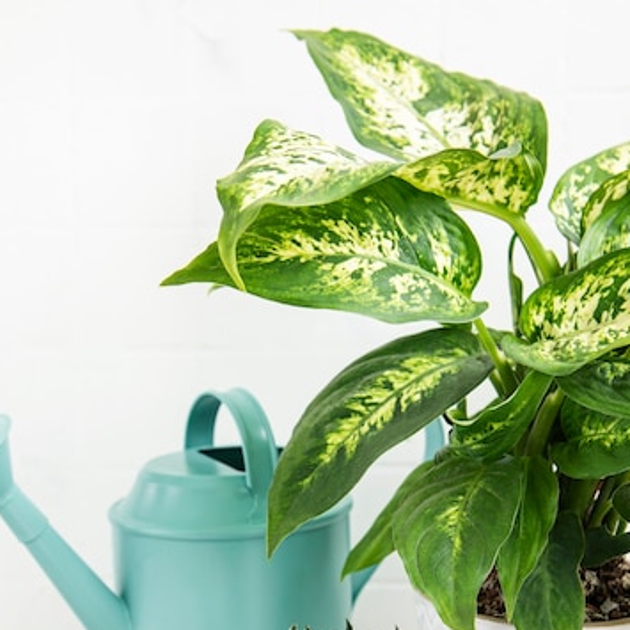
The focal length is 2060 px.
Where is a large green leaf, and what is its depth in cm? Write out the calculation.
Location: (357, 258)
Edge pixels: (165, 279), (478, 258)
Size in the image = sqrt((478 - 165)^2 + (279 - 258)^2) = 314 px
Real size: about 15.8 cm
Distance from the camera = focal length * real size / size in the image = 2060 * 15.8 / 314 = 103.7 cm
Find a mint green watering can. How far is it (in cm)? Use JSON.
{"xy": [183, 570], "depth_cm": 129.5}
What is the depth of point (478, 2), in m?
1.397
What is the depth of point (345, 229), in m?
1.045
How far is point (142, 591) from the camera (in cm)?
131.3
